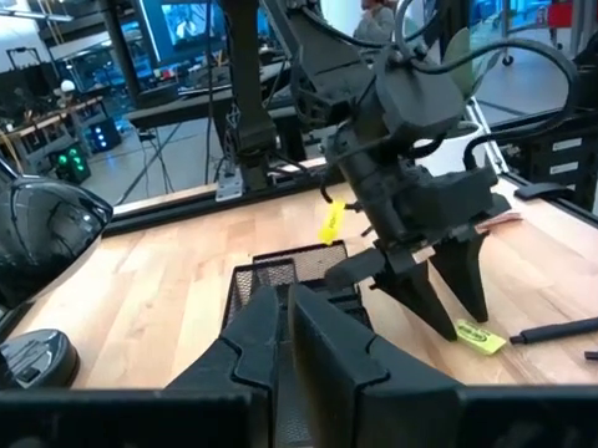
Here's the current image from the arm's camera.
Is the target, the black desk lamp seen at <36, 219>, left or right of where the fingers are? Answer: left
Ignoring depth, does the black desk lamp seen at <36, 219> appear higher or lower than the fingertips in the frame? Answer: higher
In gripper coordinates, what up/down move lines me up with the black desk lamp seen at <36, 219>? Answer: 2.0 in down
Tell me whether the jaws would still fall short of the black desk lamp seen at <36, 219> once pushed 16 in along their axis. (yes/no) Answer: no
